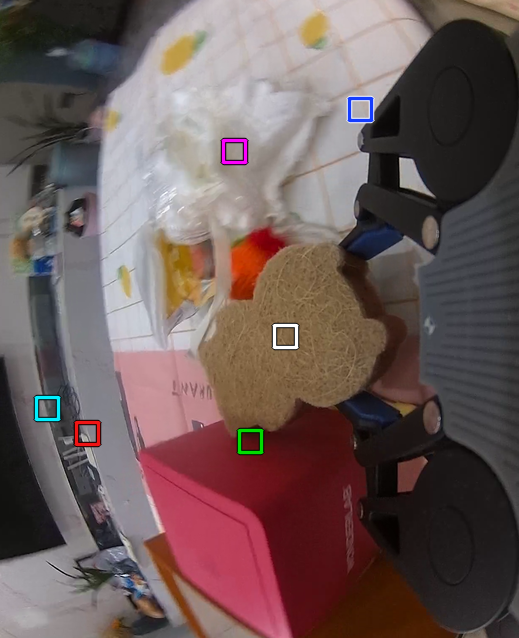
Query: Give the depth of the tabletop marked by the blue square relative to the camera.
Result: Around 6.4 inches.
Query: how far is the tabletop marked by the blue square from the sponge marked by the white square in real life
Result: Around 6.2 inches.
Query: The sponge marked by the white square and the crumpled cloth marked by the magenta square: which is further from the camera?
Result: The crumpled cloth.
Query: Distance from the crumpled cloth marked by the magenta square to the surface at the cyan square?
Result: Around 73.7 inches.
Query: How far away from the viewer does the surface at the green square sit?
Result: Around 6.7 inches.
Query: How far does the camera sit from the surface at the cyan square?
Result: Around 57.8 inches.
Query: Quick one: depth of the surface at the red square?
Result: Around 55.5 inches.
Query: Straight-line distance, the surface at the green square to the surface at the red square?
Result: Around 63.9 inches.
